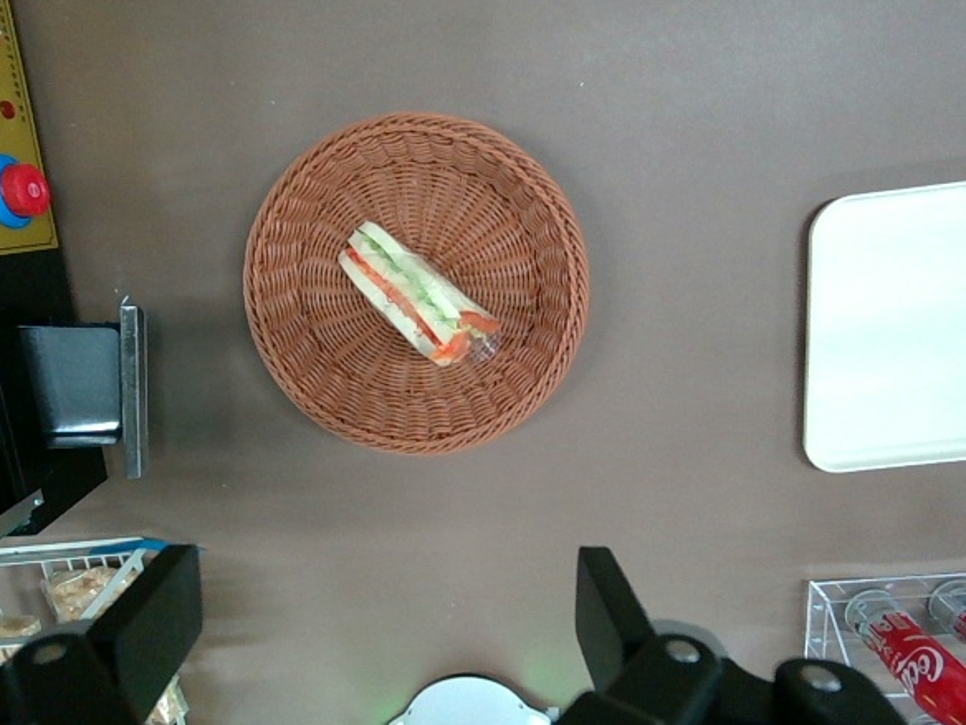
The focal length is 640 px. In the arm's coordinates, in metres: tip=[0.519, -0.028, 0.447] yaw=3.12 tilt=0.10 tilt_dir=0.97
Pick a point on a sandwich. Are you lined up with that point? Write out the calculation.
Sandwich: pixel (417, 292)
Spot straight below the gripper: (445, 312)
Gap right in the picture ≈ -0.022 m
Gap up in the picture ≈ 0.012 m
Picture right, in the arm's axes = (cos(yaw), sin(yaw)) = (cos(3.12), sin(3.12)) = (-1.000, 0.022)
Picture up, in the arm's axes = (-sin(yaw), cos(yaw)) = (-0.022, -1.000)
Move = gap right · picture right + gap up · picture up = -0.022 · (-1.000, 0.022) + 0.012 · (-0.022, -1.000) = (0.022, -0.012) m
Target = tip + move = (0.519, -0.028) + (0.022, -0.012) = (0.541, -0.040) m
Distance to move = √(0.022² + (-0.012)²) = 0.025 m
Lined up (within 0.02 m)? 0.025 ≥ 0.02, so no
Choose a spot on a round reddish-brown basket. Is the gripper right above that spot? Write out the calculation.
Round reddish-brown basket: pixel (323, 394)
Spot straight below the gripper: (445, 312)
Gap right in the picture ≈ -0.116 m
Gap up in the picture ≈ -0.093 m
Picture right, in the arm's axes = (cos(yaw), sin(yaw)) = (cos(3.12), sin(3.12)) = (-1.000, 0.022)
Picture up, in the arm's axes = (-sin(yaw), cos(yaw)) = (-0.022, -1.000)
Move = gap right · picture right + gap up · picture up = -0.116 · (-1.000, 0.022) + (-0.093) · (-0.022, -1.000) = (0.118, 0.090) m
Target = tip + move = (0.519, -0.028) + (0.118, 0.090) = (0.637, 0.062) m
Distance to move = √(0.118² + 0.090²) = 0.148 m
Lined up (within 0.02 m)? 0.148 ≥ 0.02, so no
